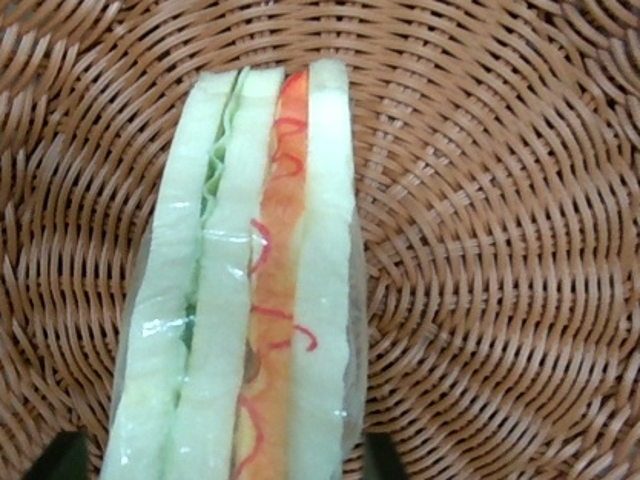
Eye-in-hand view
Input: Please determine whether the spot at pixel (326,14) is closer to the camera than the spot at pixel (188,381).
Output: no
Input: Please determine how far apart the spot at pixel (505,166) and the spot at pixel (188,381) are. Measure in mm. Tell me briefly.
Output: About 128 mm.
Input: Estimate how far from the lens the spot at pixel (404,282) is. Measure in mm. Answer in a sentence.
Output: The depth is 208 mm.
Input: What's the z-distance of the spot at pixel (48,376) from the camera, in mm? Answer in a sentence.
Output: Its depth is about 215 mm.
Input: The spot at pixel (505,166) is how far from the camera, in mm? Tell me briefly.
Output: Depth: 199 mm.
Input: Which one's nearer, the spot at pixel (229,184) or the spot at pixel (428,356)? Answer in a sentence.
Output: The spot at pixel (229,184) is closer.
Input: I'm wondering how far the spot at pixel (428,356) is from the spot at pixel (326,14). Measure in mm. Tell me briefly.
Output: Best guess: 121 mm.
